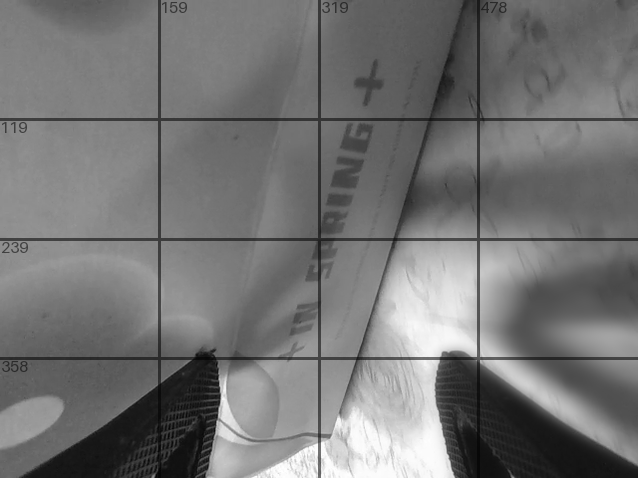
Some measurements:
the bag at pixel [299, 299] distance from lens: 11.0 centimetres.
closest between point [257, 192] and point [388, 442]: Point [257, 192].
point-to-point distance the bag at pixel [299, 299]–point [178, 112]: 6.0 centimetres.
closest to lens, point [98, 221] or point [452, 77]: Point [98, 221].
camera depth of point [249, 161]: 8.2 centimetres.
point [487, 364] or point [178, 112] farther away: Point [487, 364].
